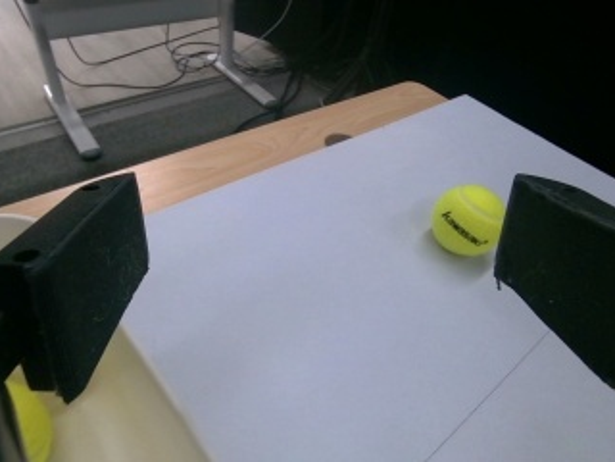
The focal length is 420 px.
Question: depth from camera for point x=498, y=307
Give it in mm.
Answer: 370 millimetres

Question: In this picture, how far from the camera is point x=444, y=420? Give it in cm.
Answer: 28.7 centimetres

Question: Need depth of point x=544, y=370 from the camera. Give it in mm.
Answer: 330 millimetres

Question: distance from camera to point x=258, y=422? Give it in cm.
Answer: 26.3 centimetres

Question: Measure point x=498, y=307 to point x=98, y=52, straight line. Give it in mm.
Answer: 2194 millimetres

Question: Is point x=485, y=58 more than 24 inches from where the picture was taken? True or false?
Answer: true

